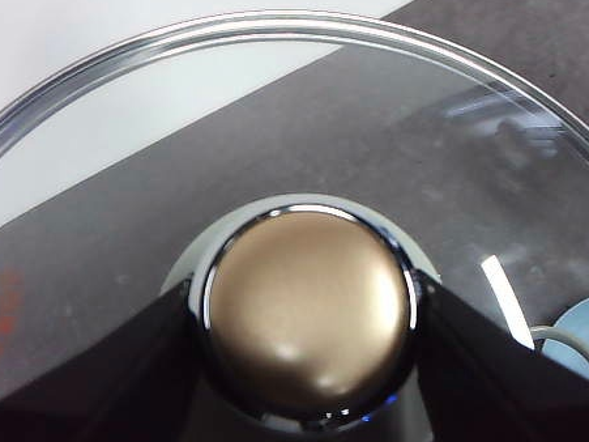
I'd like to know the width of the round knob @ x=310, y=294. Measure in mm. 35 mm
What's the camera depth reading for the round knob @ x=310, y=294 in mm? 100 mm
